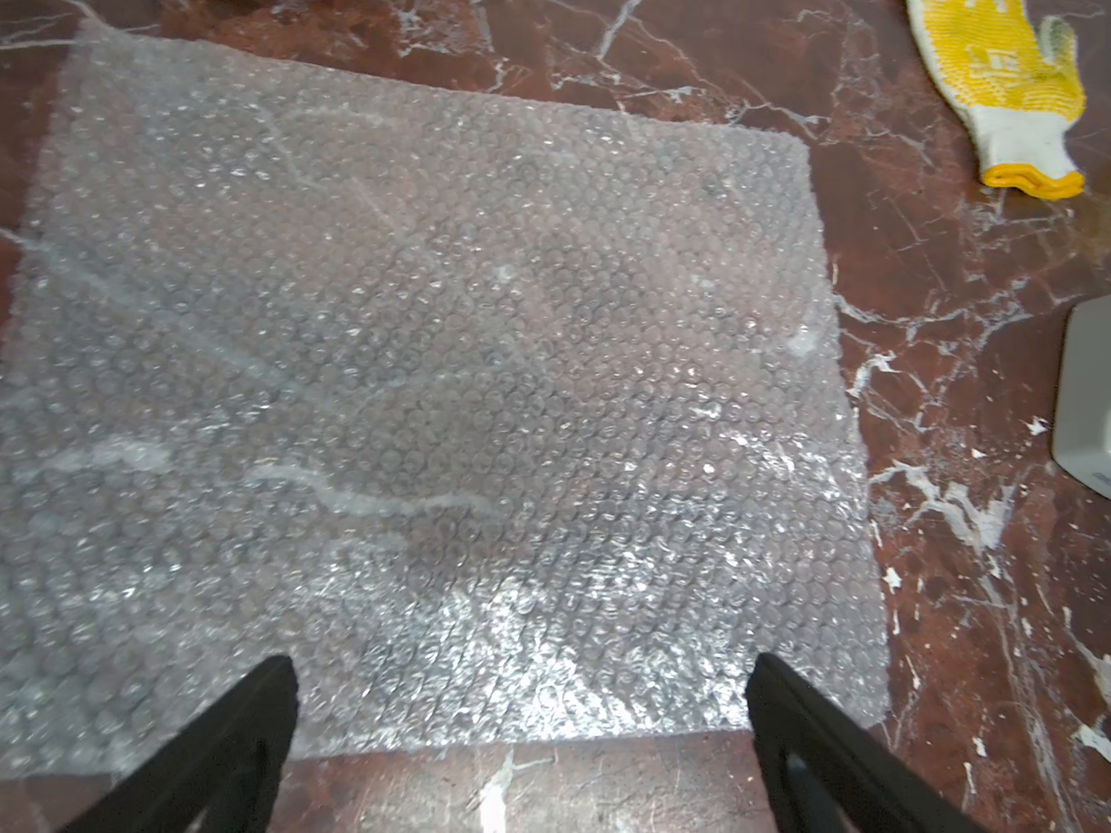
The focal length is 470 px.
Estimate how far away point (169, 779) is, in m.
0.064
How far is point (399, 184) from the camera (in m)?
0.245
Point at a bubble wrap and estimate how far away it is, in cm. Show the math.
Location: (418, 414)
Edge pixels: (357, 75), (400, 748)
Apparent size = √((400 − 357)² + (748 − 75)²) = 674 px
Real size ≈ 30.9 cm
Distance = focal length × real size ÷ apparent size = 470 × 30.9 ÷ 674 = 21.5 cm
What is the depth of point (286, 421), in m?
0.210
